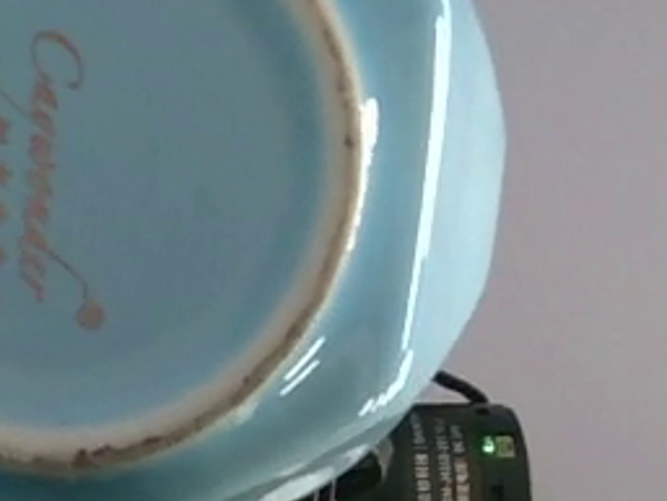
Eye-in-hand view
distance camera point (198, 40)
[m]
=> Depth: 0.083 m.
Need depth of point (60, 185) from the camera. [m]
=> Maybe 0.083 m.
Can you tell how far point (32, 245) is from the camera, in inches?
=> About 3.3 in.
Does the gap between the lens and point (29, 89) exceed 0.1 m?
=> no
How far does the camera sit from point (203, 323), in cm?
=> 8.4 cm, roughly.
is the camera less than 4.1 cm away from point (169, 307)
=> no
